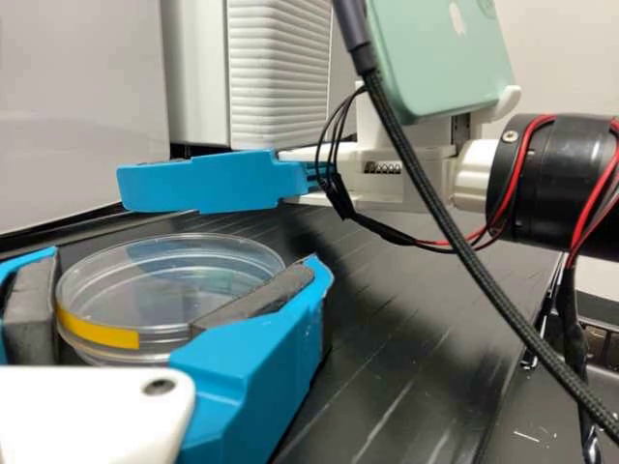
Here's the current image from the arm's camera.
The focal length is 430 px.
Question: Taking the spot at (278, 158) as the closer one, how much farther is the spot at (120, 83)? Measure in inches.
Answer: 3.3 inches

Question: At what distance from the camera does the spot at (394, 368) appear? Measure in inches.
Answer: 6.6 inches

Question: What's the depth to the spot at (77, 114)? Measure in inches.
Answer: 12.1 inches

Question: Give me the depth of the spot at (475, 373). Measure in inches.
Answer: 6.6 inches

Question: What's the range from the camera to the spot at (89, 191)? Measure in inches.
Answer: 12.8 inches

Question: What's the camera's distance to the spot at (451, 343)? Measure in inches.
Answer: 7.3 inches

